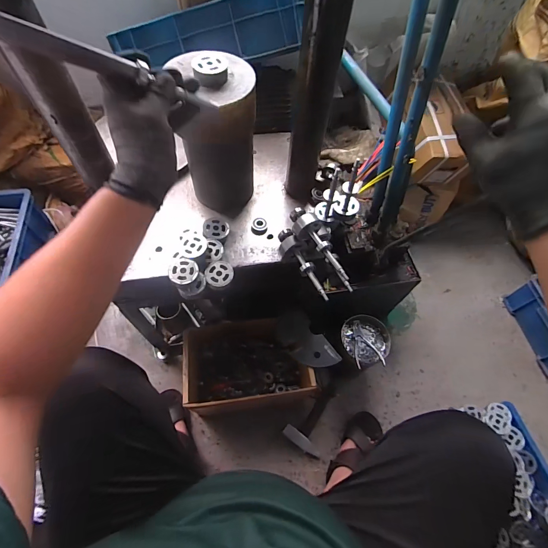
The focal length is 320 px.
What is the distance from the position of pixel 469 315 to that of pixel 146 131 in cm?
118.0

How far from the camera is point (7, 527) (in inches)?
8.69

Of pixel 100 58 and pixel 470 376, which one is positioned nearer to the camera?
pixel 100 58

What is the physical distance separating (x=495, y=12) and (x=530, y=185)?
122.1 cm

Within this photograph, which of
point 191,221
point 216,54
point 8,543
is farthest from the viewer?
point 191,221

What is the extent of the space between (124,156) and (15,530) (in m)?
0.330

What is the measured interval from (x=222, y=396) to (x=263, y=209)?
20.97 inches

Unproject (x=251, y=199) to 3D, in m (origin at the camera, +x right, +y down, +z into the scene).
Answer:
(-0.050, -0.167, 0.726)

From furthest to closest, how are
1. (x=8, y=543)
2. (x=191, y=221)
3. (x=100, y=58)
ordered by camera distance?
1. (x=191, y=221)
2. (x=100, y=58)
3. (x=8, y=543)

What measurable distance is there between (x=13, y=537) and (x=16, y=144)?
44.26 inches

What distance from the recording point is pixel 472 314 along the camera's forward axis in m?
1.130

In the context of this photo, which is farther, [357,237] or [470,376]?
[470,376]

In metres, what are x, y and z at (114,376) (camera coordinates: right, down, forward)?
(-0.247, 0.160, 0.499)

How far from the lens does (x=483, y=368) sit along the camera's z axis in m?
1.052

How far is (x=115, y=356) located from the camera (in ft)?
1.767

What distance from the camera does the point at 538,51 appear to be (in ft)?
2.640

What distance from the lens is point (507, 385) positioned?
1.023m

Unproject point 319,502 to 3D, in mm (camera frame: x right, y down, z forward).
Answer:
(64, 323, 452)

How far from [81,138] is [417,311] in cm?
108.7

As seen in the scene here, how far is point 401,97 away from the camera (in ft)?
1.918

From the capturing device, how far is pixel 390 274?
79.3 centimetres

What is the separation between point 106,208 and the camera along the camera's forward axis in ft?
1.099

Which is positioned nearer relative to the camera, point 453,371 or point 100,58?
point 100,58
